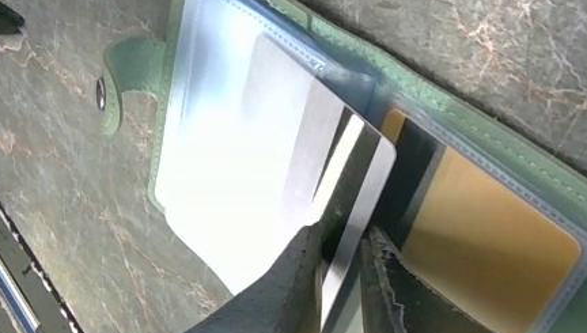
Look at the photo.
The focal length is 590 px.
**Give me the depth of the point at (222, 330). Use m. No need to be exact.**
0.08 meters

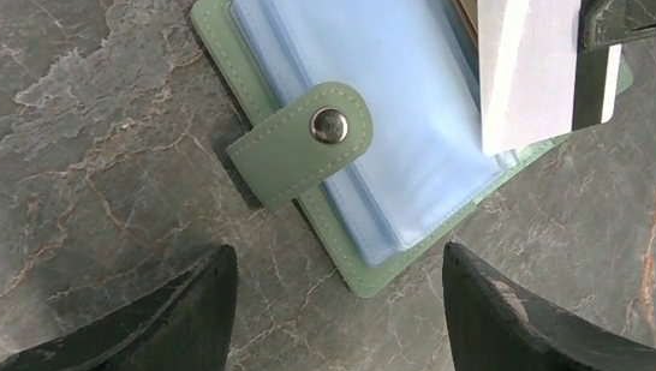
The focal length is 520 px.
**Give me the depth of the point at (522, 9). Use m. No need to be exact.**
0.16 meters

